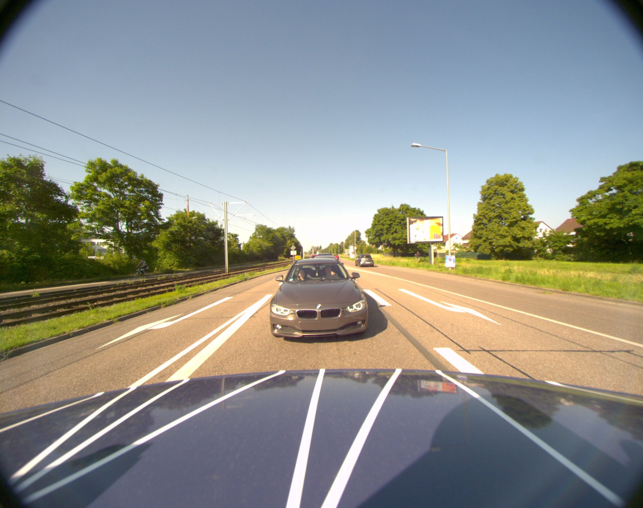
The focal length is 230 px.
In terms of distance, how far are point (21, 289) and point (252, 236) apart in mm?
60001

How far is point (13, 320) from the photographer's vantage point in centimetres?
719

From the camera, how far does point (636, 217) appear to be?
20501mm

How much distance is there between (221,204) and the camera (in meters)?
22.9

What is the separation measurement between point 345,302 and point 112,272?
89.2ft

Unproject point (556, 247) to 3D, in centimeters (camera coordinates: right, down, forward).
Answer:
(3640, -138, 3515)

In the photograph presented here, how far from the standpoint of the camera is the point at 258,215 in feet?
73.9

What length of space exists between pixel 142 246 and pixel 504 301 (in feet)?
100

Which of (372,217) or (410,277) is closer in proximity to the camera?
(410,277)

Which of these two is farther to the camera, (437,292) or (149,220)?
(149,220)

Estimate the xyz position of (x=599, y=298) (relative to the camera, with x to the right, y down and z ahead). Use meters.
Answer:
(9.06, 1.38, 7.39)

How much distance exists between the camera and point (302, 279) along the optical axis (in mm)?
5837

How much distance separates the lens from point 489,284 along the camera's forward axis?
39.6ft

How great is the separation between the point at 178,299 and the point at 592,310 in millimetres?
13912

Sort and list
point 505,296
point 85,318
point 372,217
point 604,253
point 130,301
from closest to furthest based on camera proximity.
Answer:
1. point 85,318
2. point 505,296
3. point 130,301
4. point 604,253
5. point 372,217

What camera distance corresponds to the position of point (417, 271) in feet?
65.6

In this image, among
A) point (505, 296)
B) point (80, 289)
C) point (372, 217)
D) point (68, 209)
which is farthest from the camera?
point (372, 217)

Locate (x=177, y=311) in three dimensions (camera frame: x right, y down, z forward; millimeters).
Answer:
(-4844, 1832, 7543)

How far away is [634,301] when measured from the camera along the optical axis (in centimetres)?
672

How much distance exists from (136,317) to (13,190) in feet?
57.3

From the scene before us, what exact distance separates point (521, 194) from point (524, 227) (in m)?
5.70

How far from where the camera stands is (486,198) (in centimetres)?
4010

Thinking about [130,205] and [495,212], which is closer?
[130,205]
